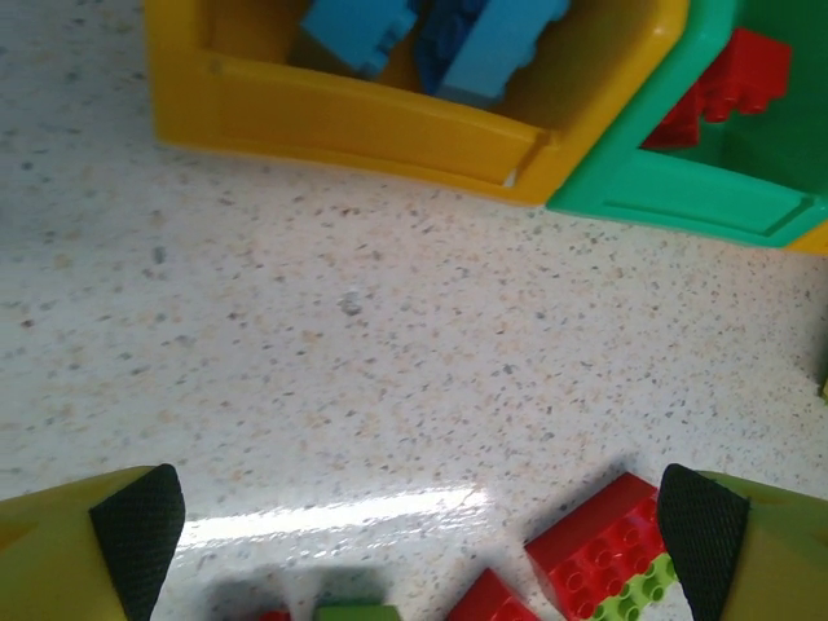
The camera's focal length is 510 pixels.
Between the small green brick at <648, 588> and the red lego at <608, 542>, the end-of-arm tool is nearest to the red lego.
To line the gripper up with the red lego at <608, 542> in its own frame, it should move 8.1 cm right and 11.5 cm down.
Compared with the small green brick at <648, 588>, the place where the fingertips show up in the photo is higher.
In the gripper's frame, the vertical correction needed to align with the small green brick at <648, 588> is 15.6 cm down.
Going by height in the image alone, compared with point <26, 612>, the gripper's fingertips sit higher.
